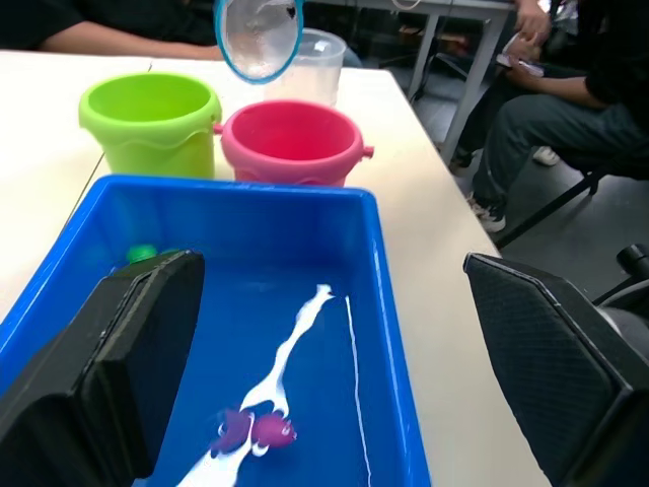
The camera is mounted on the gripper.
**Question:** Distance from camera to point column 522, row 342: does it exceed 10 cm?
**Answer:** nope

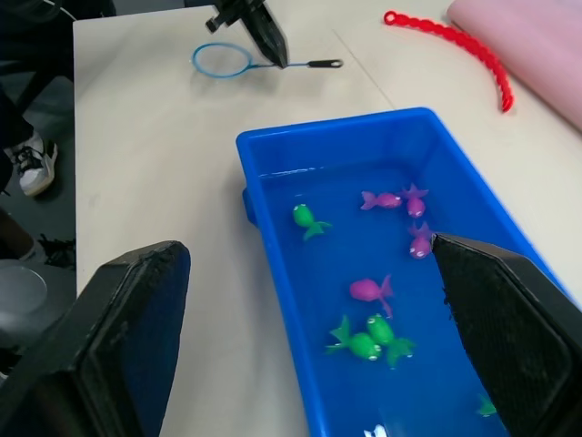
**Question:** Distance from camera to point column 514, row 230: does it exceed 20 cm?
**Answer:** yep

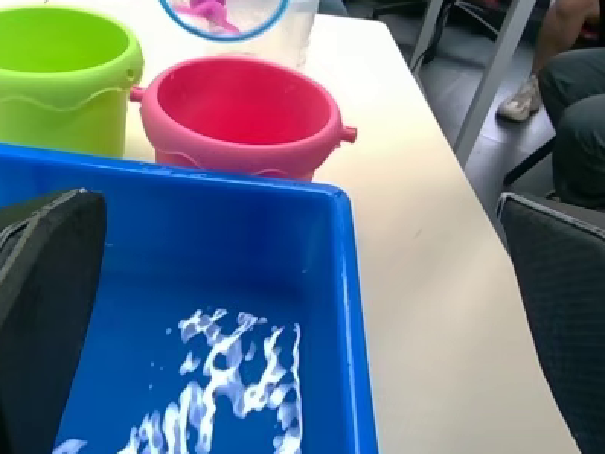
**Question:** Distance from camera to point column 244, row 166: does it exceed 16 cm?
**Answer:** yep

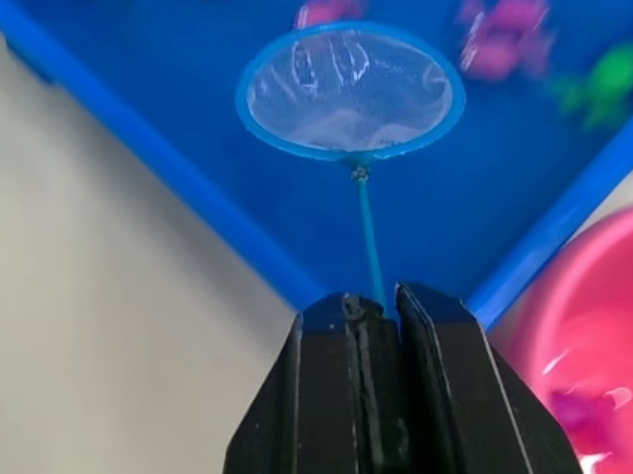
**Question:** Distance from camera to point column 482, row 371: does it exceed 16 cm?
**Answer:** nope

